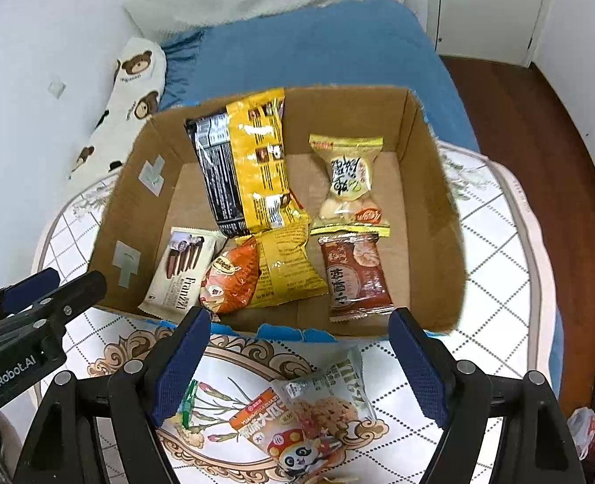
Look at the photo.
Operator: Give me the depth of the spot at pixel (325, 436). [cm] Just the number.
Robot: 23.2
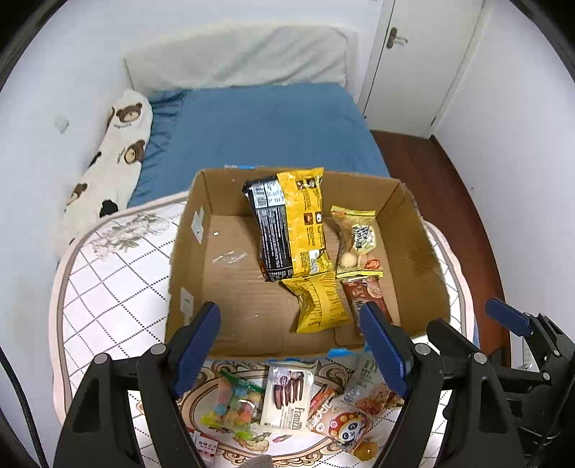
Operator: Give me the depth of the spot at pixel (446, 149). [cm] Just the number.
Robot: 162.2
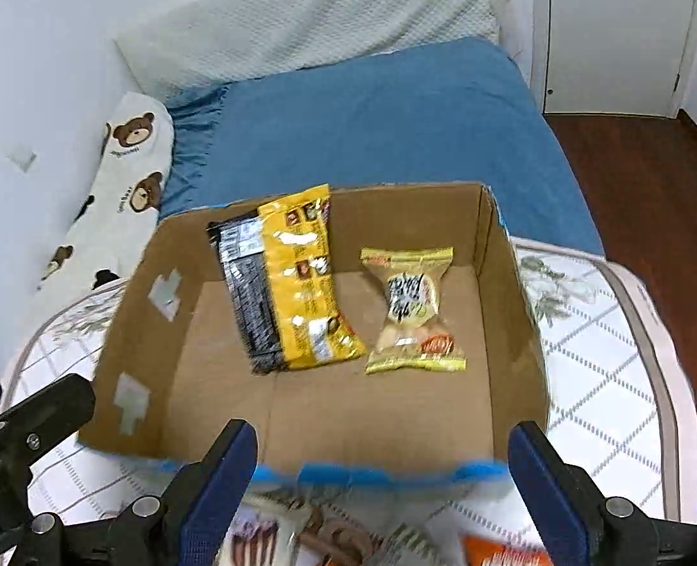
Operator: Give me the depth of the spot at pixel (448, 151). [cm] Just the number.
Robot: 96.0
